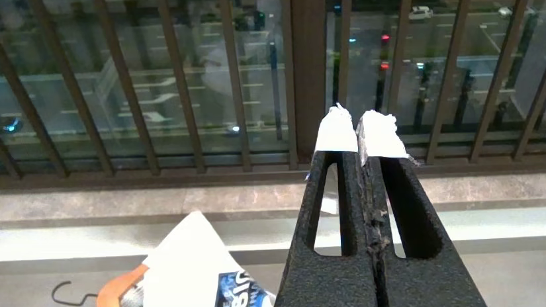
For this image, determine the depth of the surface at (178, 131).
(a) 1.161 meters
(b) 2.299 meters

(a)

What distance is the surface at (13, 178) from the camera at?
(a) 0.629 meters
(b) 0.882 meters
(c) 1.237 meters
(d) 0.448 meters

(c)

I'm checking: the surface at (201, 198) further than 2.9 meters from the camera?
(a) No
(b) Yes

(a)

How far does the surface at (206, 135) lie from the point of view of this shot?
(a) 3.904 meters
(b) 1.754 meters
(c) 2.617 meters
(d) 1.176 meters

(d)

